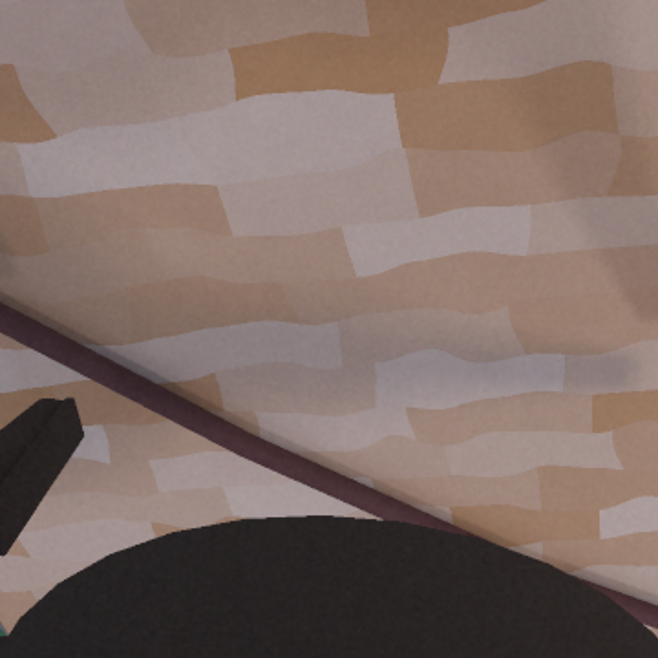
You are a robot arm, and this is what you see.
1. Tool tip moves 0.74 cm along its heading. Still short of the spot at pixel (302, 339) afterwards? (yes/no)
yes
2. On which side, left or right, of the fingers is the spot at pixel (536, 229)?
Pretty sure it's right.
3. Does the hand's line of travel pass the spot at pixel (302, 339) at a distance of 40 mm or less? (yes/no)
yes
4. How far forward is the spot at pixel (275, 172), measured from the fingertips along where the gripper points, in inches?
0.7 in forward.
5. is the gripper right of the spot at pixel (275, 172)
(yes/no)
yes
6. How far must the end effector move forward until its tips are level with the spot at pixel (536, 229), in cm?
The spot at pixel (536, 229): 1.6 cm.
